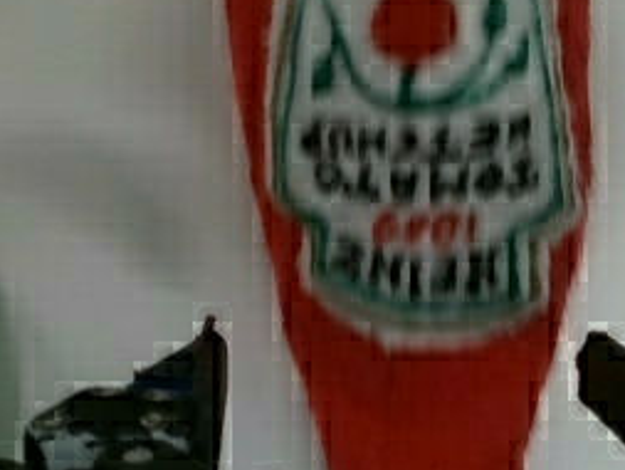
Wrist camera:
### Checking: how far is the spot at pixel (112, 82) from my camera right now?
Approx. 7.9 inches

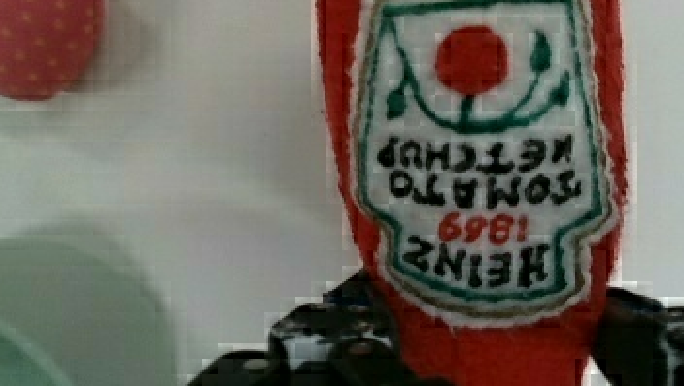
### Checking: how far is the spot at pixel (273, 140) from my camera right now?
Approx. 8.8 inches

